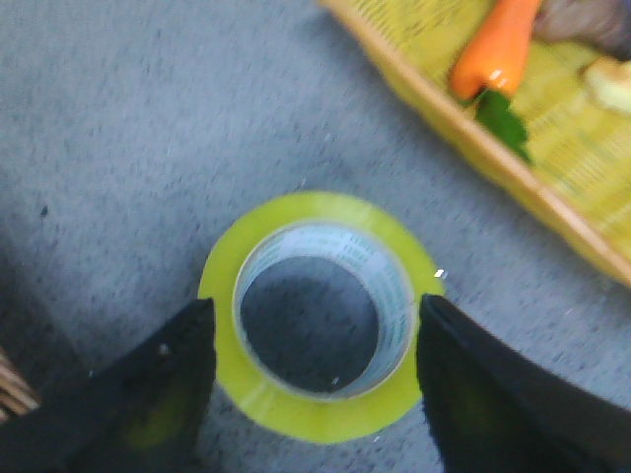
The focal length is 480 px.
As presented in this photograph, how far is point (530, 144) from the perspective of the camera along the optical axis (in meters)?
0.308

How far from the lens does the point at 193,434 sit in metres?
0.100

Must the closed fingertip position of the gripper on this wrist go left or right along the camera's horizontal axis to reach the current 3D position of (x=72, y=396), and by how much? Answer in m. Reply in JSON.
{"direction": "left", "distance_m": 0.034}

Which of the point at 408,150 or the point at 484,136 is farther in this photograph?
the point at 408,150

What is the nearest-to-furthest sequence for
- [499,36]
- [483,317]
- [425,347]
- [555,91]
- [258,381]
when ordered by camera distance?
1. [425,347]
2. [258,381]
3. [483,317]
4. [499,36]
5. [555,91]

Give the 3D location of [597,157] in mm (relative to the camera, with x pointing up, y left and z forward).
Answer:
(38, -181, 314)

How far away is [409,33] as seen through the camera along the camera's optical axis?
31.0 cm

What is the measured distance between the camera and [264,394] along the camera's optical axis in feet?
0.622

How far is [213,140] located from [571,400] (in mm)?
241

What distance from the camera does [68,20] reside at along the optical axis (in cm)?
29.4

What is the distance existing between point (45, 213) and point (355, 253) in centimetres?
15.8

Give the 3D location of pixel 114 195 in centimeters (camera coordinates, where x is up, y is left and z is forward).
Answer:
(1.1, 10.6, 25.8)

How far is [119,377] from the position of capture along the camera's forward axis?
0.248 ft

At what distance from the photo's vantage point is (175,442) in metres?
0.087

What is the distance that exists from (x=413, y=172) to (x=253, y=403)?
0.548 ft

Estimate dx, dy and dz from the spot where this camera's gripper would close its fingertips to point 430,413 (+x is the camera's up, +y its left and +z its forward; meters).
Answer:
(-0.011, -0.026, -0.007)

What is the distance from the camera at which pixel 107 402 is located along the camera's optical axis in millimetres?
68

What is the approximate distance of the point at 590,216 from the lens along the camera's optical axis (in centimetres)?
29.5

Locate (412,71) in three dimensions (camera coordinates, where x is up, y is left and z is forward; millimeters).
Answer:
(74, -49, 249)

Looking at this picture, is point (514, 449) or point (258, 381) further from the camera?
point (258, 381)

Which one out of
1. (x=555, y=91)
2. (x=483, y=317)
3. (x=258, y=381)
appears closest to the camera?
(x=258, y=381)

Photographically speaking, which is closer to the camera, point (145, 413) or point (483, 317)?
point (145, 413)

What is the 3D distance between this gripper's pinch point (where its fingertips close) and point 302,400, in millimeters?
85

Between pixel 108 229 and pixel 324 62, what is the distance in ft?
0.549

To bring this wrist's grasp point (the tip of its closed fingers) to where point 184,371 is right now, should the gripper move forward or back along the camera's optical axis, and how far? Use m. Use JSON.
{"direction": "back", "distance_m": 0.025}

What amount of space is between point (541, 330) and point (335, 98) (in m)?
0.181

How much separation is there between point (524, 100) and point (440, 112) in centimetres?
10.4
